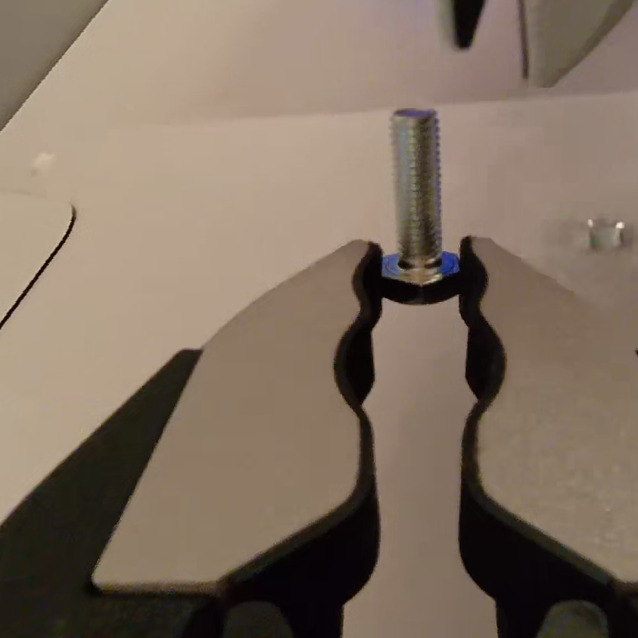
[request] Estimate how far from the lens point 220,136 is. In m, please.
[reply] 0.363 meters
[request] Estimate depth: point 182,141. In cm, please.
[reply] 38.4 centimeters
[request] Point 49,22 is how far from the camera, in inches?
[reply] 22.6 inches
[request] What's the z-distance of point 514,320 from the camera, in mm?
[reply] 98 millimeters
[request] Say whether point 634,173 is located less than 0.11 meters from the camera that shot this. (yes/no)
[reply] no
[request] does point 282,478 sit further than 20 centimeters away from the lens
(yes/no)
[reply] no
